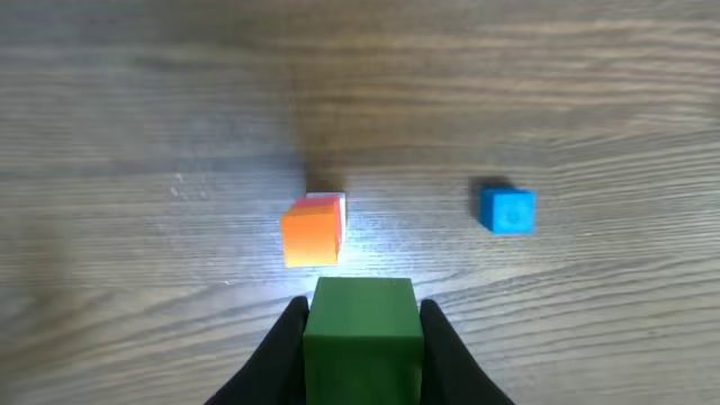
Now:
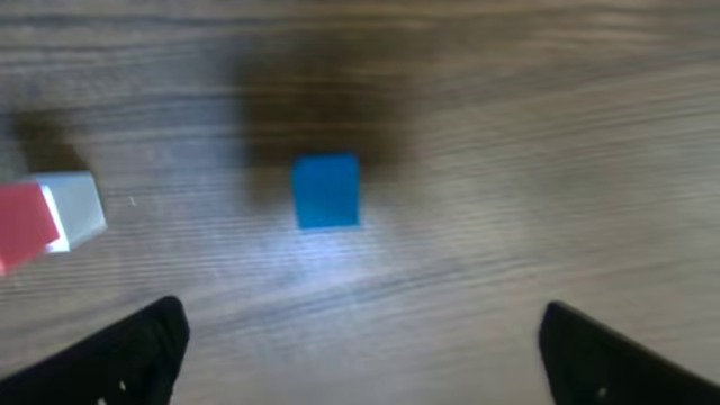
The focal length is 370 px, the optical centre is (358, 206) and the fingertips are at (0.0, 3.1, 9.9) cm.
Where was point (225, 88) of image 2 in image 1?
[442, 143]
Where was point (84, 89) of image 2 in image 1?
[354, 140]
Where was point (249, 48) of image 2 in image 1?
[459, 119]
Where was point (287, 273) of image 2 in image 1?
[465, 270]
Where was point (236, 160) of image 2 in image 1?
[439, 187]
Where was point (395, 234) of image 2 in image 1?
[539, 243]
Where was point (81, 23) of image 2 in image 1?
[361, 100]
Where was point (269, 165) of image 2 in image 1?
[461, 191]
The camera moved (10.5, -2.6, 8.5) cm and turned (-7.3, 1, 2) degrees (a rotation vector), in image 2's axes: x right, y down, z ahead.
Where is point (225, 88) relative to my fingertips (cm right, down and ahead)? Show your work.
In image 1: (442, 143)
Lens distortion: small
Without the rotation = (442, 143) rotated by (7.3, -1, -2) degrees = (435, 91)
Parallax in x = 435 - 225 = 210 px
Pixels from centre = 435 - 358 = 77 px
Depth = (focal length · move right - pixels from centre · move ahead) / parallax = (370 · 10.5 - 77 · 8.5) / 210 = (3885 - 654.5) / 210 = 3230.5 / 210 = 15.4 cm
Right of the camera = (x - centre x) · depth / focal length = (225 - 358) · 15.4 / 370 = -5.5 cm
Down from the camera = (y - centre y) · depth / focal length = (88 - 206) · 15.4 / 370 = -4.9 cm
From the fingertips = (right, down, depth) - fingertips = (-5.5, -4.9, 15.4) - (0.0, 3.1, 9.9) = (-5.5, -8.0, 5.5) cm
Would the fingertips close on that exact spot? no
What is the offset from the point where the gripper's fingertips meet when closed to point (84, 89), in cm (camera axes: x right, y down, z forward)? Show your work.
In image 1: (354, 140)
Lens distortion: small
Without the rotation = (354, 140) rotated by (7.3, -1, -2) degrees = (344, 90)
Parallax in x = 344 - 84 = 260 px
Pixels from centre = 344 - 358 = -14 px
Depth = (focal length · move right - pixels from centre · move ahead) / parallax = (370 · 10.5 - (-14) · 8.5) / 260 = (3885 - (-119)) / 260 = 4004 / 260 = 15.4 cm
Right of the camera = (x - centre x) · depth / focal length = (84 - 358) · 15.4 / 370 = -11.4 cm
Down from the camera = (y - centre y) · depth / focal length = (89 - 206) · 15.4 / 370 = -4.9 cm
From the fingertips = (right, down, depth) - fingertips = (-11.4, -4.9, 15.4) - (0.0, 3.1, 9.9) = (-11.4, -8.0, 5.5) cm
Would the fingertips close on that exact spot? no
